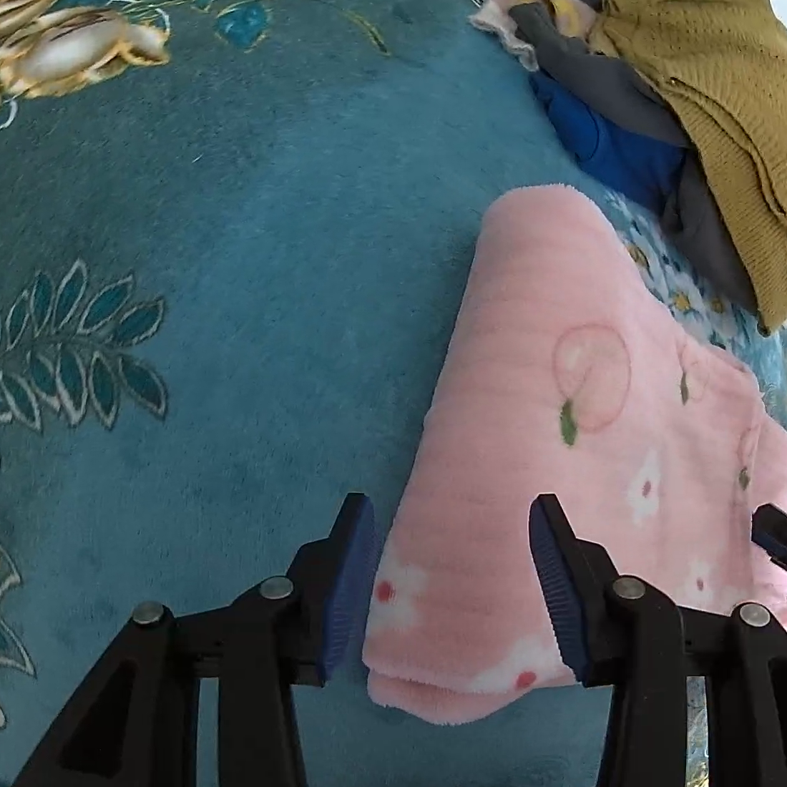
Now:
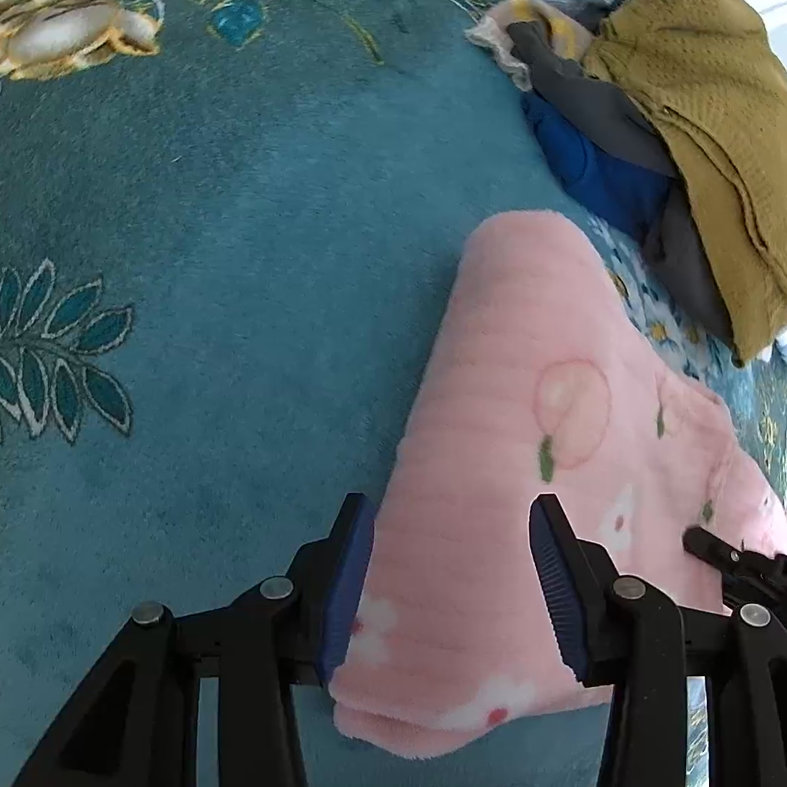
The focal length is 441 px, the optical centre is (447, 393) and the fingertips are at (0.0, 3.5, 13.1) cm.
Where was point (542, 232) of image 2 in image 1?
[556, 206]
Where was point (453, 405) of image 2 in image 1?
[476, 372]
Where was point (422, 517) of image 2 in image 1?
[449, 482]
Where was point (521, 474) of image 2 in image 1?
[544, 437]
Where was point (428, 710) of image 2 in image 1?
[458, 674]
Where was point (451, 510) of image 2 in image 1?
[476, 474]
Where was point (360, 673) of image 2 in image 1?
[392, 639]
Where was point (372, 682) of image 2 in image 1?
[403, 647]
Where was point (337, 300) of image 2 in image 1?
[360, 281]
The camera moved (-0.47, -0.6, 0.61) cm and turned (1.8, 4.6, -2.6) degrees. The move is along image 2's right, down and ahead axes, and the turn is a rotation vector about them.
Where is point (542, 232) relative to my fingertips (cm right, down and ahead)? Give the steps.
Match in image 1: (556, 206)
Lens distortion: too large to triangulate
Depth by eye: about 18.9 cm
Right of the camera: about 4.4 cm
Down from the camera: about -7.4 cm
From the fingertips = (right, down, depth) - fingertips = (4.4, -7.4, 18.9) - (0.0, 3.5, 13.1) = (4.4, -10.9, 5.8) cm
Between the fingers? no
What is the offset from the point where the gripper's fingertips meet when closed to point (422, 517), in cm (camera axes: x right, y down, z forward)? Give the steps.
Match in image 1: (449, 482)
Lens distortion: too large to triangulate
Depth by eye: about 14.4 cm
Right of the camera: about -0.8 cm
Down from the camera: about 4.2 cm
From the fingertips = (right, down, depth) - fingertips = (-0.8, 4.2, 14.4) - (0.0, 3.5, 13.1) = (-0.8, 0.7, 1.3) cm
Between the fingers? maybe
